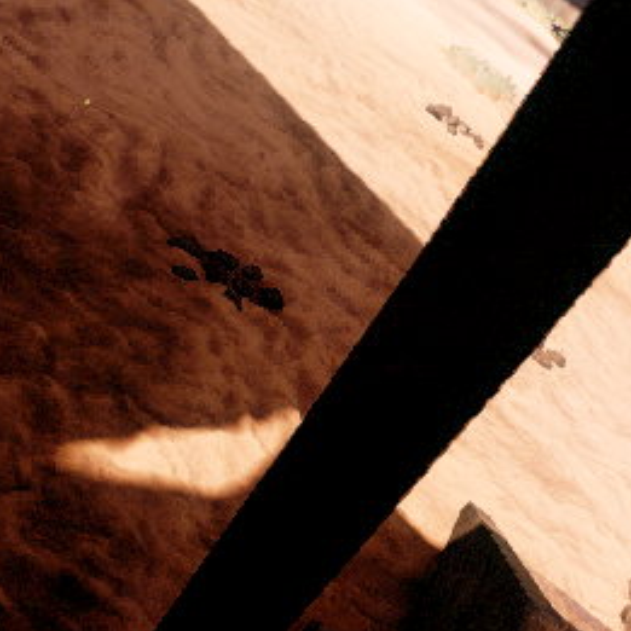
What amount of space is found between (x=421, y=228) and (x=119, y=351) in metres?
2.89

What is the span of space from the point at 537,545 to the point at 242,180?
247 cm

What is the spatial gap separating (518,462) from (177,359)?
1.70 metres

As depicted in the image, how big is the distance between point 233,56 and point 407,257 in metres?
2.05

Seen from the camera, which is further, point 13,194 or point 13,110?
point 13,110

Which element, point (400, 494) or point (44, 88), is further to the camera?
point (44, 88)

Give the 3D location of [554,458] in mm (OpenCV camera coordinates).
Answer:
(1219, 731, 3735)

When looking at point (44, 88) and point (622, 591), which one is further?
point (44, 88)

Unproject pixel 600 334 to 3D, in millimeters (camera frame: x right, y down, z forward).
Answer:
(2003, 153, 5195)

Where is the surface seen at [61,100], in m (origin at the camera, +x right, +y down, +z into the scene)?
(-1.16, -0.98, 3.89)

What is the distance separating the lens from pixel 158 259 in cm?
326

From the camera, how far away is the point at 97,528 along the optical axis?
2.07 meters

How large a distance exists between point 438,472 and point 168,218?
1.63 meters

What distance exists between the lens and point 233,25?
6217 millimetres

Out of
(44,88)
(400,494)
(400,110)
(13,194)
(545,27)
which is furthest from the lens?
(545,27)

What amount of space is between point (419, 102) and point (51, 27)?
3620 millimetres

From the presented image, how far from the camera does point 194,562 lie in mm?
2151

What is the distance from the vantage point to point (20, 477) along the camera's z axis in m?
2.01

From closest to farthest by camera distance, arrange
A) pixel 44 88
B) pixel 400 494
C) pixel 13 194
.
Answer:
pixel 400 494
pixel 13 194
pixel 44 88

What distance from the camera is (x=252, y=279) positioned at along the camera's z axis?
3.59 m

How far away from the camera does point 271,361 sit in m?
3.14

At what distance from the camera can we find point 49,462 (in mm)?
2105

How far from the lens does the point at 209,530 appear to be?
2285mm
